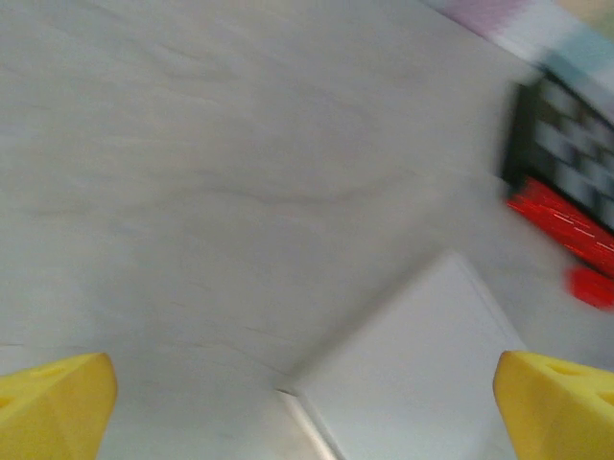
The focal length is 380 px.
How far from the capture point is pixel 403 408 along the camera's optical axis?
30.9 cm

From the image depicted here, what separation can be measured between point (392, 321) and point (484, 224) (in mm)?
172

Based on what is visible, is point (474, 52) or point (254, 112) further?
point (474, 52)

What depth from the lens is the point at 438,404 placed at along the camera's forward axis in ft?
1.061

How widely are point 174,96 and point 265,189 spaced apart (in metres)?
0.108

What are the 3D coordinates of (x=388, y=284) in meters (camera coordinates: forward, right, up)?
(0.341, 0.078, -0.048)

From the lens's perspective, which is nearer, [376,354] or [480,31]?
[376,354]

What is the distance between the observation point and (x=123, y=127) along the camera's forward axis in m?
0.287

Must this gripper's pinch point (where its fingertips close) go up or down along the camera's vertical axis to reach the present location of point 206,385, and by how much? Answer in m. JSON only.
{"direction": "down", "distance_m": 0.070}

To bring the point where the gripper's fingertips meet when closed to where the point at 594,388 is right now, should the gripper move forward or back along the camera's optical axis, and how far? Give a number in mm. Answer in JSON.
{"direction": "back", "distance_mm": 23}

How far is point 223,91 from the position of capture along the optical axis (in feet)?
1.093

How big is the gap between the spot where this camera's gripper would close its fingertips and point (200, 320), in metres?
0.191

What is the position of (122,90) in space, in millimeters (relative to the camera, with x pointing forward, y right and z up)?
(296, -142, 111)

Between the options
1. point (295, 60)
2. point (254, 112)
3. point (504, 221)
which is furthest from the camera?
point (504, 221)

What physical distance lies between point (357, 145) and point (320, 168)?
0.054m

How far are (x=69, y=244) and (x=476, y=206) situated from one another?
391mm

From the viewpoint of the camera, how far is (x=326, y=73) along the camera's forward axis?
0.390 m

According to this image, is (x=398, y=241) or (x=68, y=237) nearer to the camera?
(x=68, y=237)

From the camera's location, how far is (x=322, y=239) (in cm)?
32.8

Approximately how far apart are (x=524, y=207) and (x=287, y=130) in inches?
11.08

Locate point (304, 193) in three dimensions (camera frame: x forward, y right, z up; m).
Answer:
(0.334, 0.003, 0.034)

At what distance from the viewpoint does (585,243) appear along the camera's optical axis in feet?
1.417

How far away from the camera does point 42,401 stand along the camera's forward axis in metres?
0.069

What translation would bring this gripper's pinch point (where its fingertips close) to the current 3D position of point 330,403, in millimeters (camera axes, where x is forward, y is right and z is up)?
(193, 21, -97)

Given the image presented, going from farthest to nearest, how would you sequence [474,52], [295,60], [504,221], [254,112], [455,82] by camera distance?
[474,52] > [455,82] > [504,221] > [295,60] > [254,112]

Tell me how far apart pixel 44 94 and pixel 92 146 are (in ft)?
0.166

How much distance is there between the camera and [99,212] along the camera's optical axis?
26.2 centimetres
